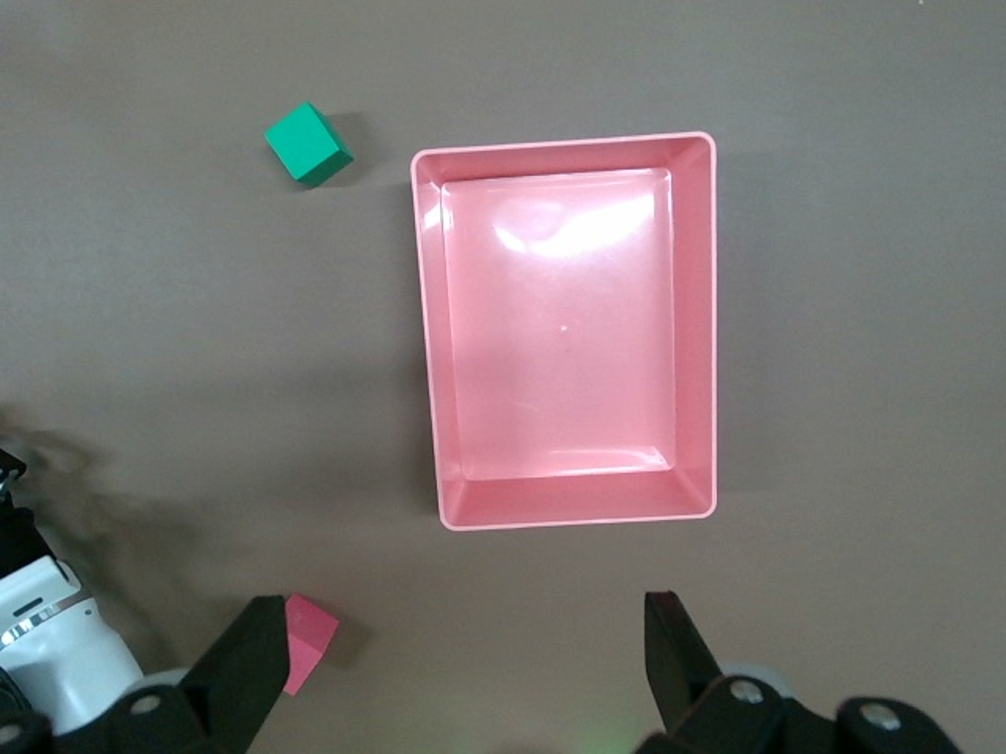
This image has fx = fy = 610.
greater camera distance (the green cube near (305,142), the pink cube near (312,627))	The pink cube.
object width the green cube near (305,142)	53 millimeters.
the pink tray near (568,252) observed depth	585 millimeters.
